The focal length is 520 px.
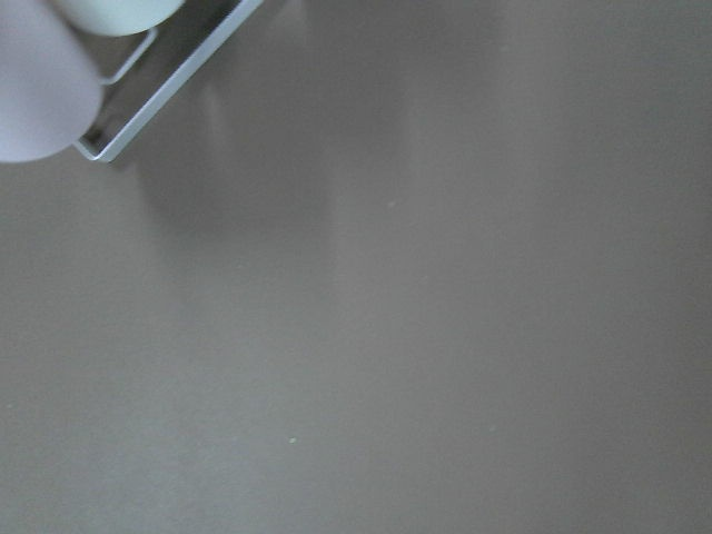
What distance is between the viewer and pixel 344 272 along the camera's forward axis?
1.037 ft

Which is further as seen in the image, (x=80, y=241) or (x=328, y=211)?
(x=80, y=241)

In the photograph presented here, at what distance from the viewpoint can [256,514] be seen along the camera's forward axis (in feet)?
1.114

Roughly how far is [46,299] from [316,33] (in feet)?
0.802

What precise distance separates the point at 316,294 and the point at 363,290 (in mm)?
29

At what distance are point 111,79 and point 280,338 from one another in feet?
0.614

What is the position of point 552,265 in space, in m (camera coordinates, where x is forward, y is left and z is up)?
(0.301, -0.114, 0.003)

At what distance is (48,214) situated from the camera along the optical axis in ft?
1.101

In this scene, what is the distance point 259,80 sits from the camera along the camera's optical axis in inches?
12.22

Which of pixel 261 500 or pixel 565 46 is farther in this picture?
pixel 261 500

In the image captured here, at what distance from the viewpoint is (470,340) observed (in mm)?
311

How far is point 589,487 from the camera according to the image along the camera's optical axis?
0.312m

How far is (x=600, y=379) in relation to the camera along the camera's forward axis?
30.4cm

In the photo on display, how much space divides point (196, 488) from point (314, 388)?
0.108 metres

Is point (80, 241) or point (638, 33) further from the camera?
point (80, 241)

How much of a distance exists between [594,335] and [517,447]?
3.22 inches

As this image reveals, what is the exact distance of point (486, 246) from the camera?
0.999 ft

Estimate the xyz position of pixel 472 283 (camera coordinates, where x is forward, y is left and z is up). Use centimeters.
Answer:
(30.8, -6.9, -0.8)

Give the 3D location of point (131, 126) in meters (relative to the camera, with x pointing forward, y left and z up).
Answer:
(0.317, 0.138, 0.088)

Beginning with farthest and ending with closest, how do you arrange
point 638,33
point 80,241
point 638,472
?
point 80,241 → point 638,472 → point 638,33

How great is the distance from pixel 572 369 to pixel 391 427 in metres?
0.114

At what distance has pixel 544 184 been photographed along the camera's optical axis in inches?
11.68

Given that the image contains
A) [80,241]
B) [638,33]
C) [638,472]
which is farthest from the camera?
[80,241]
